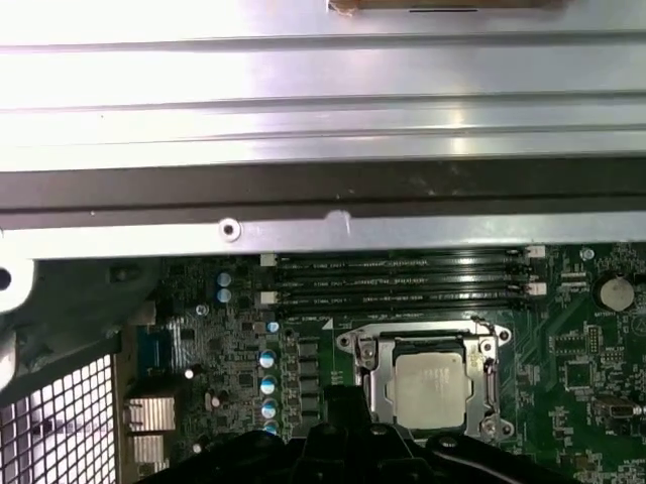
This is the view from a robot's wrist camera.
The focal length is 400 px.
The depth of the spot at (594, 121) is 263 mm.
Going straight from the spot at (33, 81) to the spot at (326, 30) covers 188 mm.
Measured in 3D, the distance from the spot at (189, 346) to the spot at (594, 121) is 295 mm.
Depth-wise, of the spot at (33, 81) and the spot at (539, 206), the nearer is the spot at (539, 206).
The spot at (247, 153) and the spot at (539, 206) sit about 205 mm from each other.
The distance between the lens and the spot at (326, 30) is 254 mm.
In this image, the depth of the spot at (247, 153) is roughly 259 mm.
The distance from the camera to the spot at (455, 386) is 226 mm.
